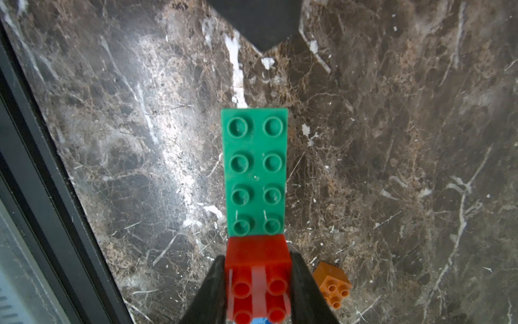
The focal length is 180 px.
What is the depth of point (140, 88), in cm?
14.8
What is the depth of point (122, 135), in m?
0.157
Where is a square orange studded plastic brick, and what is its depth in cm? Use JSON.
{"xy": [333, 282], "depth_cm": 18.8}
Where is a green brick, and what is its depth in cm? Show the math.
Pixel: (254, 130)
Edge pixels: (254, 108), (256, 234)
Size in pixels = sqrt((256 - 254)**2 + (234 - 108)**2) = 126 px
Real size ~ 6.0 cm
Distance = focal length * real size / size in pixels = 180 * 6.0 / 126 = 8.6 cm
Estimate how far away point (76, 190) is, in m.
0.166
